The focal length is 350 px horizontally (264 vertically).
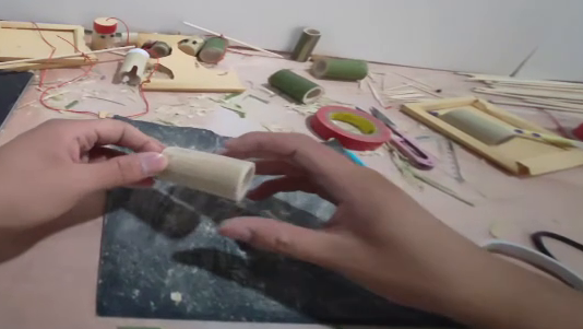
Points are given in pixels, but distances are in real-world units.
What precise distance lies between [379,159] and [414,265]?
0.203m

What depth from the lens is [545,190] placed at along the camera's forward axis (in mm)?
482

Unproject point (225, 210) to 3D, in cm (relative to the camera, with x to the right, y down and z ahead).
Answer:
(-4.9, 4.9, 29.8)

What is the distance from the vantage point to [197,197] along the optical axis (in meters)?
0.297

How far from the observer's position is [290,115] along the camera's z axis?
1.434ft

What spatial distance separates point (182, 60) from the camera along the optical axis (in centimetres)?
43.3

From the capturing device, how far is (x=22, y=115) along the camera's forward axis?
27.5 cm

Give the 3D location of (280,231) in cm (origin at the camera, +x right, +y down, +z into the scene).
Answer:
(-0.8, 4.8, 23.3)

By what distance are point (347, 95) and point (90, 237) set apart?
1.311 feet

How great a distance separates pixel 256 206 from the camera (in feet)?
1.039

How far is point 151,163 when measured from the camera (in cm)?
21.9

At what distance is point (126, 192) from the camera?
0.888 ft

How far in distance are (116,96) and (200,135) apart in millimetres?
114

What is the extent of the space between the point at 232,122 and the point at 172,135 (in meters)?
0.077

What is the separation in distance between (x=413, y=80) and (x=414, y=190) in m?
0.290

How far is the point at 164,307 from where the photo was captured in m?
0.231

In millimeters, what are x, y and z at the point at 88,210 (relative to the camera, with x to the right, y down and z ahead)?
(-141, 53, 247)
